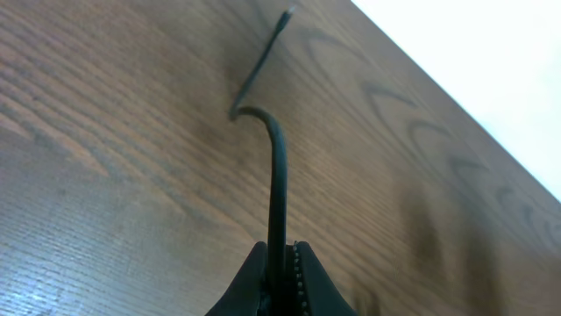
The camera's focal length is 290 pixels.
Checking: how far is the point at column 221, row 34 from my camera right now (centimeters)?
29.9
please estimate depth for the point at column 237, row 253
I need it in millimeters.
279
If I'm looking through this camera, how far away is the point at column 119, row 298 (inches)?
9.1
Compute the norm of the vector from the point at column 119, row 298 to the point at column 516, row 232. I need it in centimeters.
62.1
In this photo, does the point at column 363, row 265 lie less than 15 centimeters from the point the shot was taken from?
no
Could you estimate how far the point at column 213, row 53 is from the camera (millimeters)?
292
